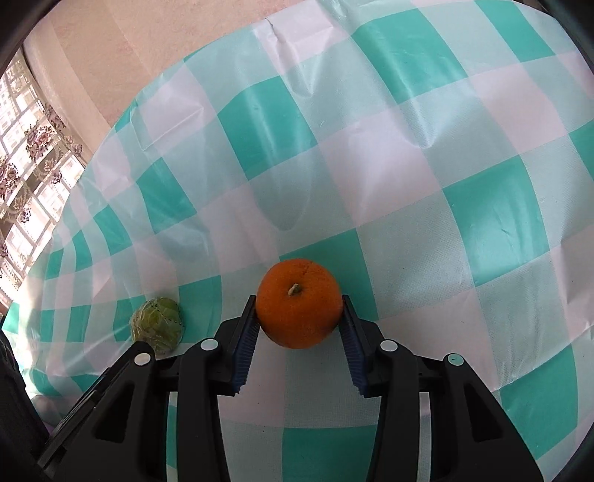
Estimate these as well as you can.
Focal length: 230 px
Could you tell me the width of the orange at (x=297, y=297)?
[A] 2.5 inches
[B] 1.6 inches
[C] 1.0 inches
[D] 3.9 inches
B
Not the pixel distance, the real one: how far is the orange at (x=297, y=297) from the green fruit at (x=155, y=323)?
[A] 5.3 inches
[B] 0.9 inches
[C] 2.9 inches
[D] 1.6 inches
A
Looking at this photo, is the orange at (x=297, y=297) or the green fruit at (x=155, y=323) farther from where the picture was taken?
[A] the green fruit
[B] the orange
A
